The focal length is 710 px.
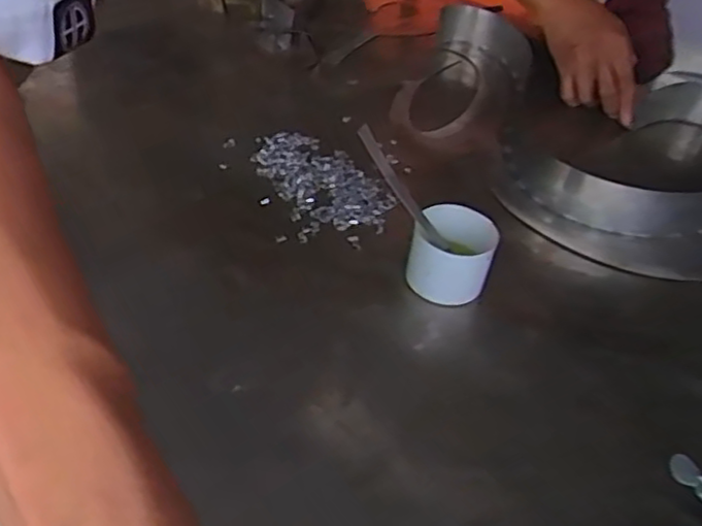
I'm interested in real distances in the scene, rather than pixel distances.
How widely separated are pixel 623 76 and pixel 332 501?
0.617m

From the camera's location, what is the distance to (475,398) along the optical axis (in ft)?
1.596

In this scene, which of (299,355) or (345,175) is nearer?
(299,355)

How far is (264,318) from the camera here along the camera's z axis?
52.7 centimetres

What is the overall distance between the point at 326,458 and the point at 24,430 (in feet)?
0.943

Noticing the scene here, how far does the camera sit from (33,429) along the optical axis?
171mm

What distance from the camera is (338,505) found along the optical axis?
1.357 ft

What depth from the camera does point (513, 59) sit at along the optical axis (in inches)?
36.12

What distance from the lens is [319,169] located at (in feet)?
2.231

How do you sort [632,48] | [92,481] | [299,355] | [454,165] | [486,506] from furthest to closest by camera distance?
1. [632,48]
2. [454,165]
3. [299,355]
4. [486,506]
5. [92,481]

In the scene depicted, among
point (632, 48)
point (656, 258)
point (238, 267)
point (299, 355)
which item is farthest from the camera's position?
point (632, 48)

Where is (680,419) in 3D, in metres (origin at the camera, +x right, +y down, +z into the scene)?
(0.217, 0.103, 0.467)

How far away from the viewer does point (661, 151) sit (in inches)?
32.00

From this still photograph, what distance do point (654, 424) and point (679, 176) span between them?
44.9 centimetres

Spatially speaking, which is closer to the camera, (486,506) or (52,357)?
(52,357)

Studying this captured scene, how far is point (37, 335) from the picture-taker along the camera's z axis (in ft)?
0.604

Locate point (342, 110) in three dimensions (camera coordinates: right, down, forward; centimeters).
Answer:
(-0.9, -16.6, 77.6)

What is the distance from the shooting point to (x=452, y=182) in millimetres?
693

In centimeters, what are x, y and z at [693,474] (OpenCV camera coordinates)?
(21.0, 13.0, 43.6)

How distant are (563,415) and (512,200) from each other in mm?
253

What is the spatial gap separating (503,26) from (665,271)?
0.461 meters

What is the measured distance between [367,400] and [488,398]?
8.4cm
